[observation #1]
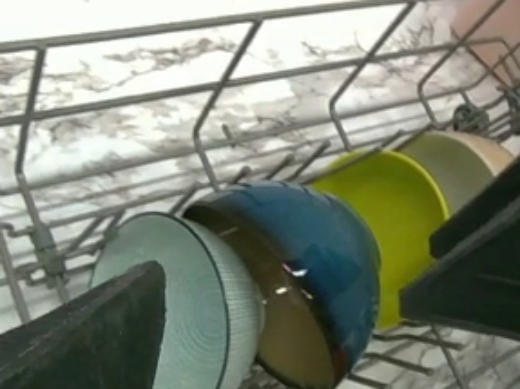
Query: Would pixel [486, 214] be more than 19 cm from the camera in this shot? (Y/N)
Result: Y.
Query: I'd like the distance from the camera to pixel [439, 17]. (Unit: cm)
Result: 67.8 cm.
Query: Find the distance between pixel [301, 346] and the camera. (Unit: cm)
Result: 34.9 cm.
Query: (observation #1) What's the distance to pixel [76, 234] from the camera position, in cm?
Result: 46.9 cm.
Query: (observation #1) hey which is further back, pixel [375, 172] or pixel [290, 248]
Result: Pixel [375, 172].
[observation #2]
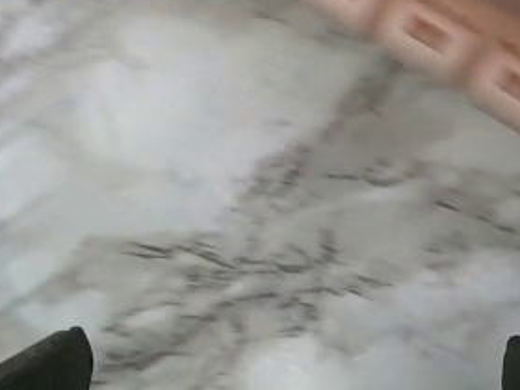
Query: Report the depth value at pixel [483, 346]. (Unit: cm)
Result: 22.6 cm.
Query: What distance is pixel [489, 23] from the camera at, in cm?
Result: 12.8 cm.
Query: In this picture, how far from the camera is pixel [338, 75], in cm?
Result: 25.8 cm.
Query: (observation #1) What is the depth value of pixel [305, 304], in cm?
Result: 33.3 cm.
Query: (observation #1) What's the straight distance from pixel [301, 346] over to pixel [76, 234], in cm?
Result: 18.6 cm.
